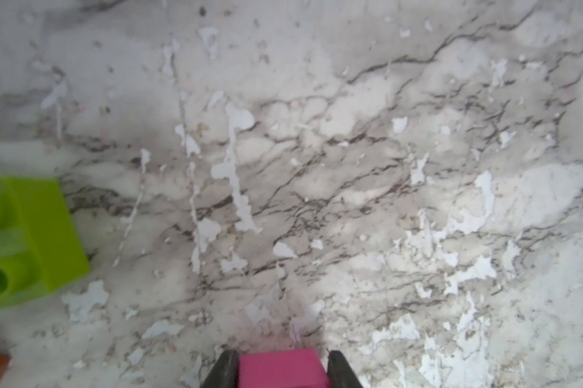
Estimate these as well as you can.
The move that takes the tool tip to the lime green brick, in its own frame, is 3.0 inches to the left, 2.0 inches up and 0.2 inches back.
